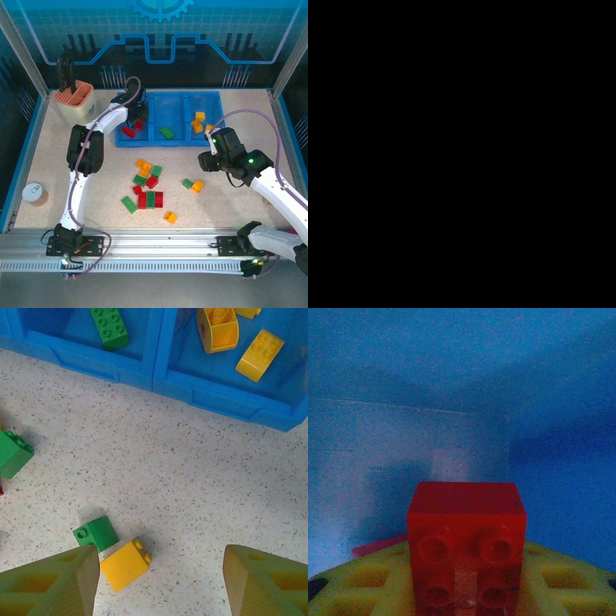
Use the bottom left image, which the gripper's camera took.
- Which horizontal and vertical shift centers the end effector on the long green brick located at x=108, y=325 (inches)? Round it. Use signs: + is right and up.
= [-2, +4]
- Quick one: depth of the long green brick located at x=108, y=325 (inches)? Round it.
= 12
